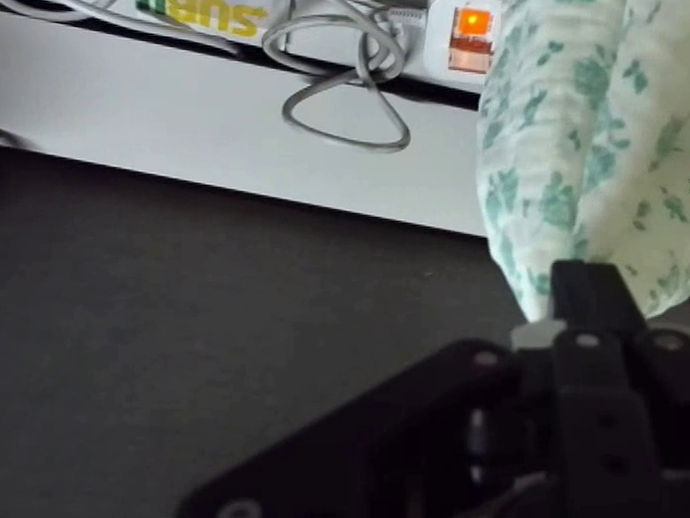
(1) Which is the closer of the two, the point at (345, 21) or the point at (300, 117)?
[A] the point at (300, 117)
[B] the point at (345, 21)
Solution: [B]
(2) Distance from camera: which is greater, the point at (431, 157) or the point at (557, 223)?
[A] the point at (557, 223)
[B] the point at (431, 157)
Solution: [B]
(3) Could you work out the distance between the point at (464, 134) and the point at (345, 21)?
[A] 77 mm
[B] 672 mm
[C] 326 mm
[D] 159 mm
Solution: [D]
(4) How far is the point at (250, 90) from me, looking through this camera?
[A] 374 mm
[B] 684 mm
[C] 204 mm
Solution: [B]
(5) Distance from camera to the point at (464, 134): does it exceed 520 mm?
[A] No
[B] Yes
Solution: [B]
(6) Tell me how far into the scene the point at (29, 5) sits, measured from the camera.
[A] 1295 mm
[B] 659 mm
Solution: [B]
